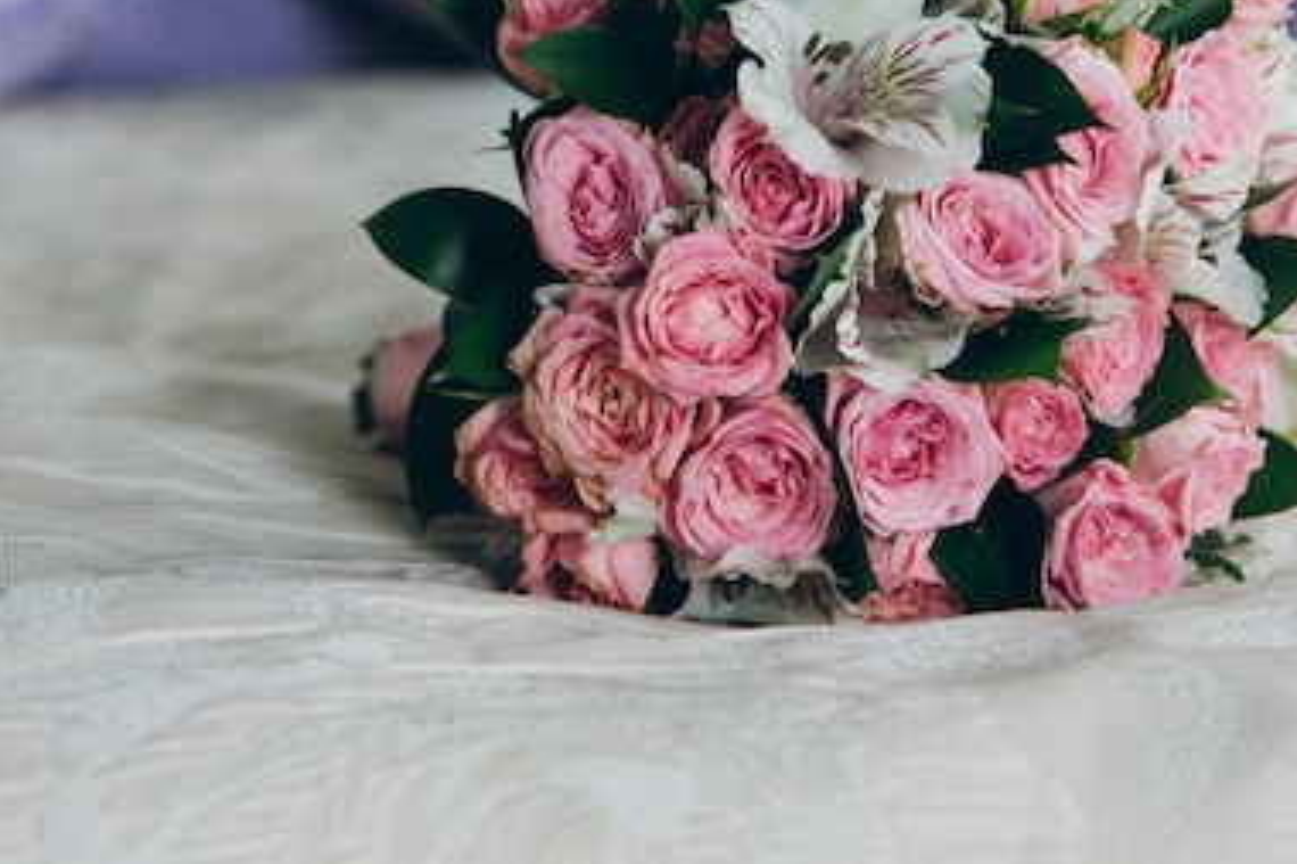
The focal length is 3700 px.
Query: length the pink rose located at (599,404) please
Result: around 0.048 m
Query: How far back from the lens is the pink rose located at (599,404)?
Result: around 0.834 m
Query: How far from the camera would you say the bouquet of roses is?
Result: around 0.832 m
